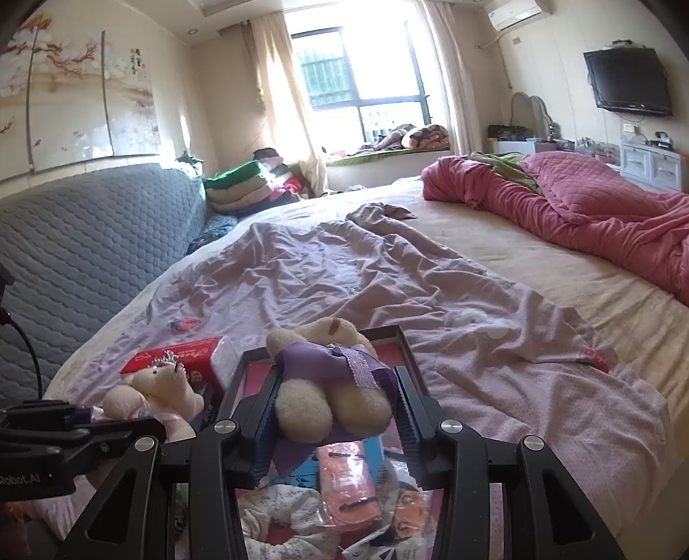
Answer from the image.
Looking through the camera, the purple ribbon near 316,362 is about ten centimetres away.
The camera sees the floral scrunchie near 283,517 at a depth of sixteen centimetres.
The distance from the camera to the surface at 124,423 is nine centimetres.
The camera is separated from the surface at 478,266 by fifty-five centimetres.
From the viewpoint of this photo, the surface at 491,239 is sixty-seven centimetres away.
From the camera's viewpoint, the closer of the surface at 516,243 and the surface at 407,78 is the surface at 516,243.
